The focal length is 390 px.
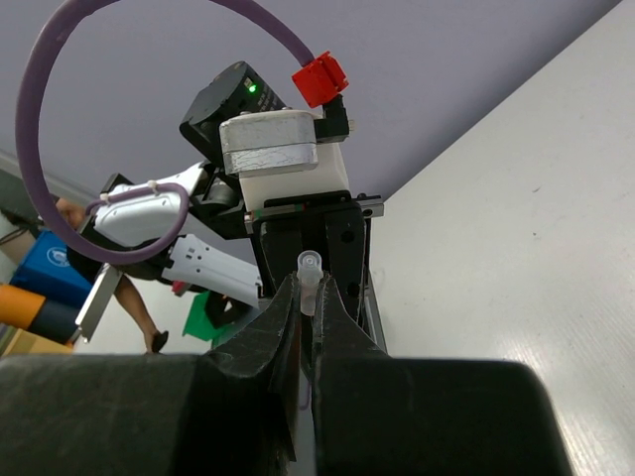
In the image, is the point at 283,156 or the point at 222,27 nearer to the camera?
the point at 283,156

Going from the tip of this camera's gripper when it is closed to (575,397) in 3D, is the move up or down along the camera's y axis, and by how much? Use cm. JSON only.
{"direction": "down", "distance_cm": 14.5}

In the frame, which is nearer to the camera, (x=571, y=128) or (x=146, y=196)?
(x=146, y=196)

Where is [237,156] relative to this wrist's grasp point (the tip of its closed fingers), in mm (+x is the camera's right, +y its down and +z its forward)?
(-33, -53, 21)

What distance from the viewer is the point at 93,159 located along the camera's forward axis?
73.7 cm

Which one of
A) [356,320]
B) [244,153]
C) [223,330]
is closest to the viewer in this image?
[244,153]

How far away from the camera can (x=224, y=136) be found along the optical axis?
16.9 centimetres

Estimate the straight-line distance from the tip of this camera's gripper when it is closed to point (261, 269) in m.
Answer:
0.09

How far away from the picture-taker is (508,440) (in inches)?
1.19

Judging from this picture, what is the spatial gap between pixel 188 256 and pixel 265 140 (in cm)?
41.4

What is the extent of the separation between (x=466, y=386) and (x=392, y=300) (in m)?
0.65

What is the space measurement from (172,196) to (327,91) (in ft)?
0.82

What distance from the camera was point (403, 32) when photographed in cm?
64.3

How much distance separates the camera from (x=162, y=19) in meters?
0.60

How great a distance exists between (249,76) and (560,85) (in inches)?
22.25

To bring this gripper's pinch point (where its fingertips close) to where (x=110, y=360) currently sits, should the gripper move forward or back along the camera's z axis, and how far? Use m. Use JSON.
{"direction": "back", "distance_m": 0.114}

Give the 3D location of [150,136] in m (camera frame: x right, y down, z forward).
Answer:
(-0.324, -0.184, 0.716)

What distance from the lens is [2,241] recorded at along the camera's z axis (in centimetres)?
240.6

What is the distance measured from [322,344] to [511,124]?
675 millimetres

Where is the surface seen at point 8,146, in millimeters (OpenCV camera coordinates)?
(-584, -166, 710)

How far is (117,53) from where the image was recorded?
0.62 meters

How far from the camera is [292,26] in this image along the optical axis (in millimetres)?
624

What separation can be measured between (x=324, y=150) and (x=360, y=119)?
564mm

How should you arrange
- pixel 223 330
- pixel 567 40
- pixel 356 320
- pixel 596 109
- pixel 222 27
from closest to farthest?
pixel 356 320
pixel 596 109
pixel 222 27
pixel 567 40
pixel 223 330

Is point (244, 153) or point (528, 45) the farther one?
point (528, 45)

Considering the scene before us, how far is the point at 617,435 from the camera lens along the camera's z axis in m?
0.35

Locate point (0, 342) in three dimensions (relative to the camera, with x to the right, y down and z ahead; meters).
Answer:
(-1.708, 0.560, 2.027)
